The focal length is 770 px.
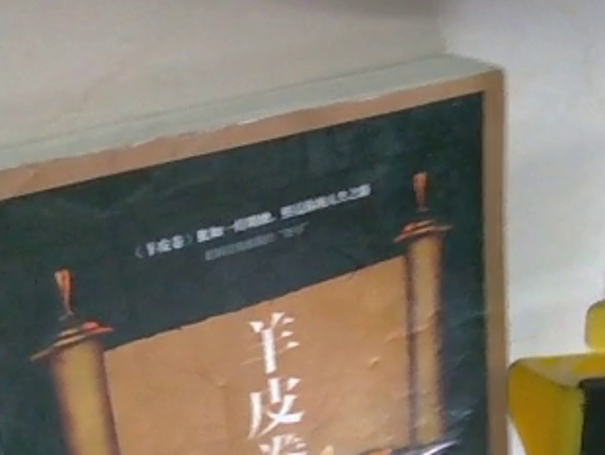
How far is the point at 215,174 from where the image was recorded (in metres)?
0.163

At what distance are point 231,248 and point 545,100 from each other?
0.119 metres

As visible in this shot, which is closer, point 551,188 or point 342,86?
point 342,86

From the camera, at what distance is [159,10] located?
161mm

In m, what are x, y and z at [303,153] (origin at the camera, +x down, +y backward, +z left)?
(-0.017, -0.172, 0.000)

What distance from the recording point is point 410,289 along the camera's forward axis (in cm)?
20.0

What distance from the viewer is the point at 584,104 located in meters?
0.246

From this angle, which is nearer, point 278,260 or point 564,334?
point 278,260

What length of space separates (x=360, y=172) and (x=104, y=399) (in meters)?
0.077

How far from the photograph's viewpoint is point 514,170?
0.237 meters

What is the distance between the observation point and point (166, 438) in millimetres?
176

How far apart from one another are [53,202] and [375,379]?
0.323ft

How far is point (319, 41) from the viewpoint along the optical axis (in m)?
0.185

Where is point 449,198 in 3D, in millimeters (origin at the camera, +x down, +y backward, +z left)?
(-8, -198, -37)

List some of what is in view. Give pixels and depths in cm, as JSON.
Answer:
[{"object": "book", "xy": [223, 379], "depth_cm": 17.9}]

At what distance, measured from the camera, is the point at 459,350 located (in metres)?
0.216

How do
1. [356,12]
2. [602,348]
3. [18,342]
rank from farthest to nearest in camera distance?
1. [602,348]
2. [356,12]
3. [18,342]

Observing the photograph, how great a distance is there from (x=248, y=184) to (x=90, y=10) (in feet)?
0.160
